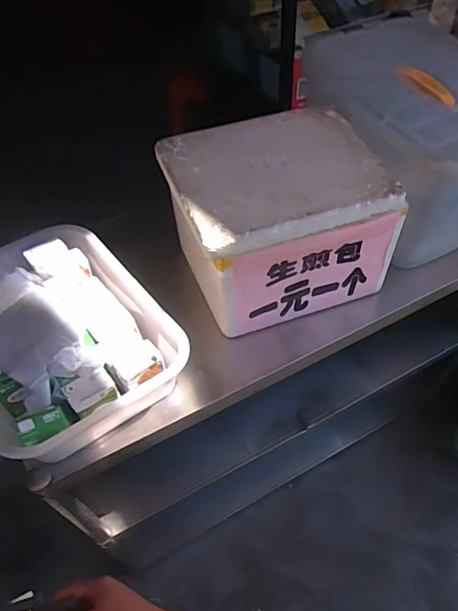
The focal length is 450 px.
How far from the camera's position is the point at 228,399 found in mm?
793

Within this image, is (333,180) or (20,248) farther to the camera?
(20,248)

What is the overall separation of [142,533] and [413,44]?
1.31 metres

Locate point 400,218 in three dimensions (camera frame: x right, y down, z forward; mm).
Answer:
(290, -137, 778)

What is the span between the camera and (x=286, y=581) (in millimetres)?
1144

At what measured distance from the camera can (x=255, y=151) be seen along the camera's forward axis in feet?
2.73

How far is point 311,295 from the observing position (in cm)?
83.5

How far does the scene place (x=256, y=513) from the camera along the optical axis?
1301mm

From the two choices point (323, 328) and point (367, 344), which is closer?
point (323, 328)

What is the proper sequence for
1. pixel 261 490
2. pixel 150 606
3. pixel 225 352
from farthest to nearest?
pixel 261 490 > pixel 225 352 > pixel 150 606

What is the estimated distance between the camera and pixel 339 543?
1221 millimetres

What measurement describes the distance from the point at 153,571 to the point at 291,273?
0.96 meters

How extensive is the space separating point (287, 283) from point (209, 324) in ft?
0.53

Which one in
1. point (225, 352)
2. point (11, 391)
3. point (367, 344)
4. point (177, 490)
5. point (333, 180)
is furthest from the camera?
point (367, 344)

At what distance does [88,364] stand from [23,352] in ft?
0.32

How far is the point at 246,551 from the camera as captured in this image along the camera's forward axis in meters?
1.23

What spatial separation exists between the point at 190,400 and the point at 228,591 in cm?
74.7

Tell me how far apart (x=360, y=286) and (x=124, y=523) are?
71.5 centimetres

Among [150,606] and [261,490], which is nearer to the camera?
[150,606]

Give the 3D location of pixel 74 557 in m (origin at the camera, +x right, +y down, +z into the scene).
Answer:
(-0.480, 0.781, 1.302)

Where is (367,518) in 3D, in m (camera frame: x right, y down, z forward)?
(0.438, 0.668, 1.275)

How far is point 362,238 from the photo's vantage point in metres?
0.78

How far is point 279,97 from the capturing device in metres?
1.30
